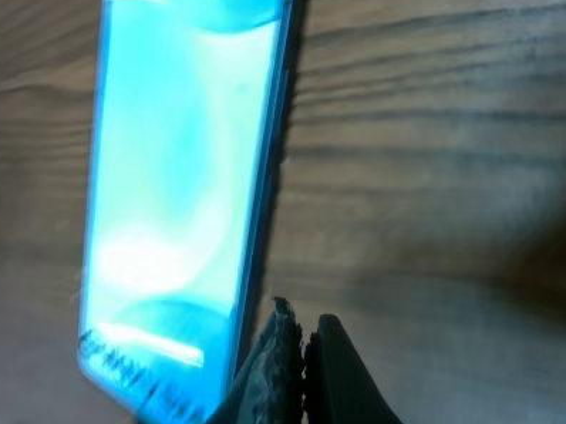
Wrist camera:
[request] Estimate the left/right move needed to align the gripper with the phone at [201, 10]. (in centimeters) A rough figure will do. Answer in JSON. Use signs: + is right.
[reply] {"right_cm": -3}
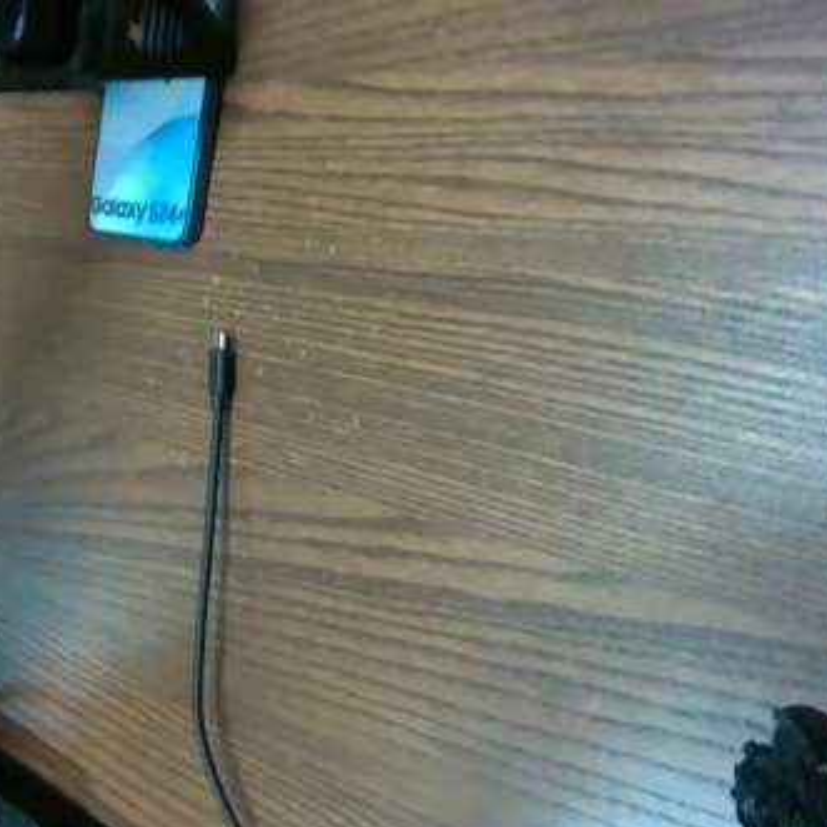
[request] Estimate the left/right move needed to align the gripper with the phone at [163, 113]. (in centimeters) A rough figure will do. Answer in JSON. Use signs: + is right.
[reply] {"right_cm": -10}
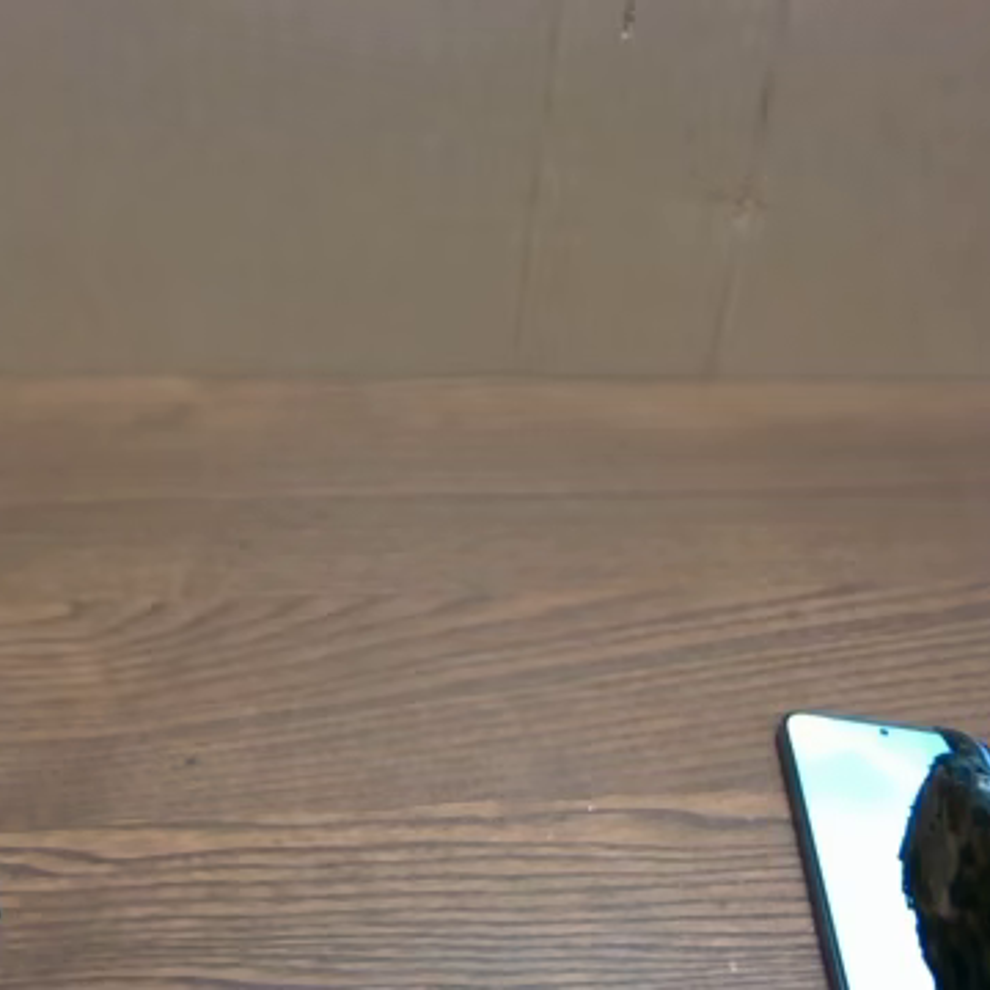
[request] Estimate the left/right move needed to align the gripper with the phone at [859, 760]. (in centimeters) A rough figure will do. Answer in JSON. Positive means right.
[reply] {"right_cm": 16}
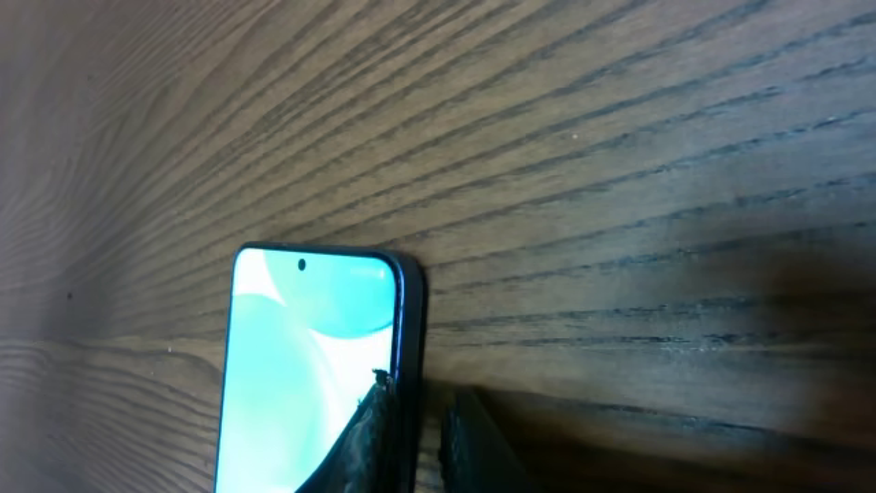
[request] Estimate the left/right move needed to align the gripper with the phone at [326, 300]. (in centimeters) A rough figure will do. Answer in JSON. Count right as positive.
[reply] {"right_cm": -3}
